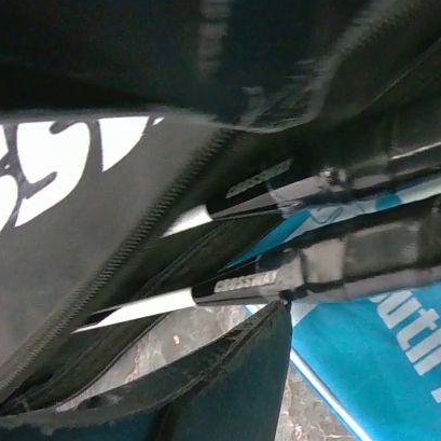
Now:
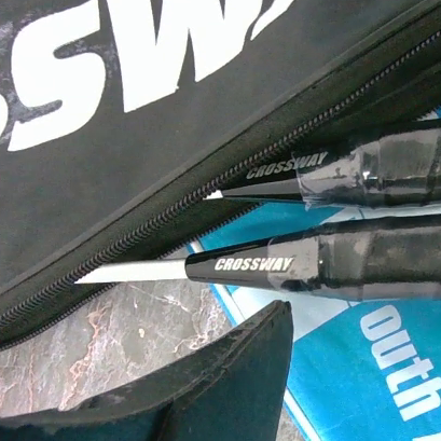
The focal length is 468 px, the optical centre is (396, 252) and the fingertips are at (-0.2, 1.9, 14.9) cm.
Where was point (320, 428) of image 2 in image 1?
[345, 401]
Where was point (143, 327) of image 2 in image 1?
[177, 333]
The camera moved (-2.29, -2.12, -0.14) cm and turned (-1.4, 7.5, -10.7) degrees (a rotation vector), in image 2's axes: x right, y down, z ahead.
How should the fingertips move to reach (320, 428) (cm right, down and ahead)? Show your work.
In image 1: (345, 401)
Lens distortion: small
Without the rotation = (345, 401) rotated by (1.4, -7.5, 10.7) degrees = (256, 374)
Disparity in x = 256 - 320 = -64 px
Pixels from centre = 256 - 396 = -140 px
Depth = (focal length * move right - pixels from centre * move ahead) / disparity = (468 * (-2.29) - (-140) * (-0.14)) / (-64) = (-1071.72 - 19.6) / (-64) = -1091.32 / (-64) = 17.1 cm
Right of the camera = (x - centre x) * depth / focal length = (320 - 396) * 17.1 / 468 = -2.8 cm
Down from the camera = (y - centre y) * depth / focal length = (428 - 252) * 17.1 / 468 = 6.4 cm
Offset = (right, down, depth) - fingertips = (-2.8, 6.4, 17.1) - (-0.2, 1.9, 14.9) = (-2.6, 4.5, 2.2) cm
Between the fingers? no
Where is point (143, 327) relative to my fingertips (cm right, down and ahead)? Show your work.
In image 1: (177, 333)
Lens distortion: small
Without the rotation = (177, 333) rotated by (1.4, -7.5, 10.7) degrees = (87, 276)
Disparity in x = 87 - 143 = -56 px
Pixels from centre = 87 - 396 = -309 px
Depth = (focal length * move right - pixels from centre * move ahead) / disparity = (468 * (-2.29) - (-309) * (-0.14)) / (-56) = (-1071.72 - 43.26) / (-56) = -1114.98 / (-56) = 19.9 cm
Right of the camera = (x - centre x) * depth / focal length = (143 - 396) * 19.9 / 468 = -10.8 cm
Down from the camera = (y - centre y) * depth / focal length = (327 - 252) * 19.9 / 468 = 3.2 cm
Offset = (right, down, depth) - fingertips = (-10.8, 3.2, 19.9) - (-0.2, 1.9, 14.9) = (-10.6, 1.3, 5.0) cm
Between the fingers? no
